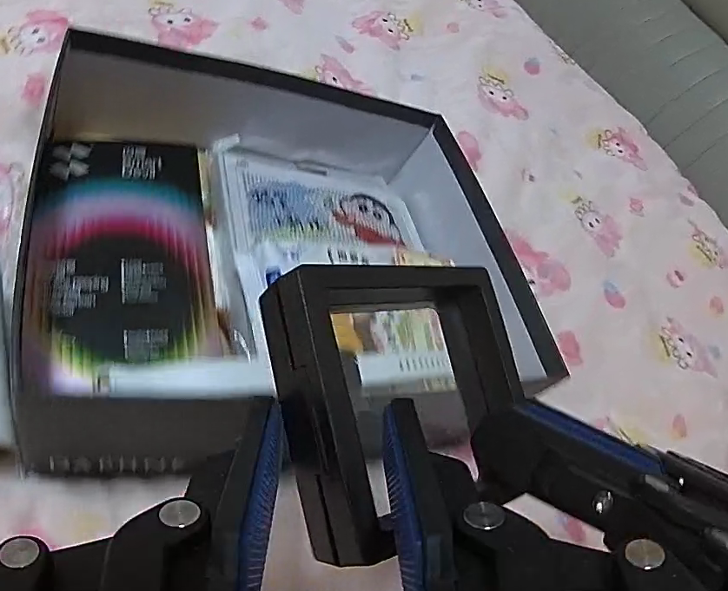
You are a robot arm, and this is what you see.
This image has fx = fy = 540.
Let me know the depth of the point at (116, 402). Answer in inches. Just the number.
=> 6.8
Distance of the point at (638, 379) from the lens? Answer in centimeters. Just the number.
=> 43.9
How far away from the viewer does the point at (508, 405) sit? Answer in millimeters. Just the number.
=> 138
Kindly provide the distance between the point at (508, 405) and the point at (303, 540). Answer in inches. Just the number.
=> 7.4
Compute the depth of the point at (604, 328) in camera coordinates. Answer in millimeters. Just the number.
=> 464
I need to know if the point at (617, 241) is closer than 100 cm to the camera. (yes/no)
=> Yes
